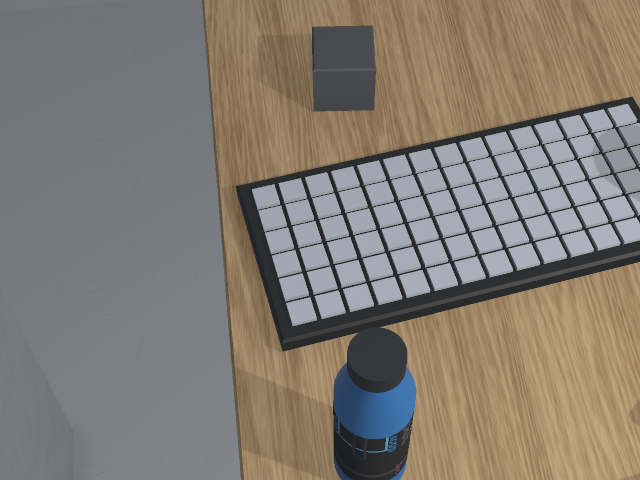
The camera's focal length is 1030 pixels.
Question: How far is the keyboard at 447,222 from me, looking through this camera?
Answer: around 69.6 cm

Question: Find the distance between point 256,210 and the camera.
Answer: around 70.8 cm

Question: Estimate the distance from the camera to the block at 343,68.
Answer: around 73.8 cm

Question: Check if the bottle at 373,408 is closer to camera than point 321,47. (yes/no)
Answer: yes

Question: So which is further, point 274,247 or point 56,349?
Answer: point 56,349

